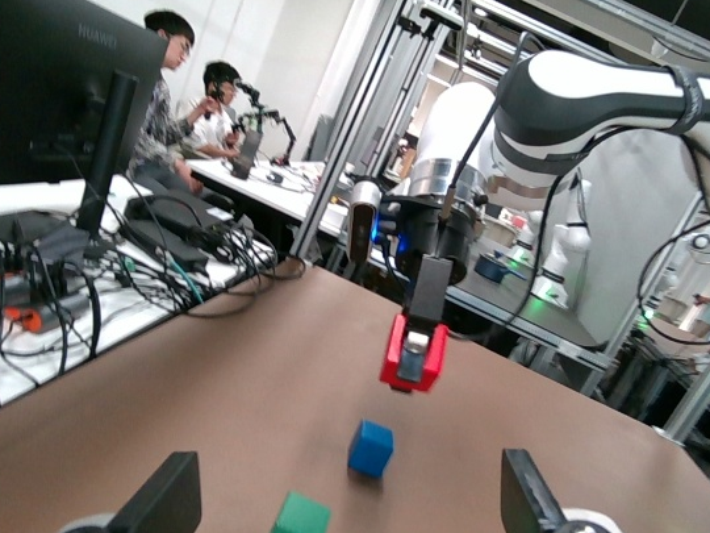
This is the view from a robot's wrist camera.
In this image, the depth of the point at <443, 409> is roughly 0.98 m.
The camera sees the point at <506, 362> at a depth of 1.43 m.
The estimated depth of the point at <295, 266> from the camera is 1.44 m.
The distance between the camera and the point at <473, 365> comes out to 1.30 m.
Seen from the camera, the point at <65, 348> lies at a depth of 0.67 m.
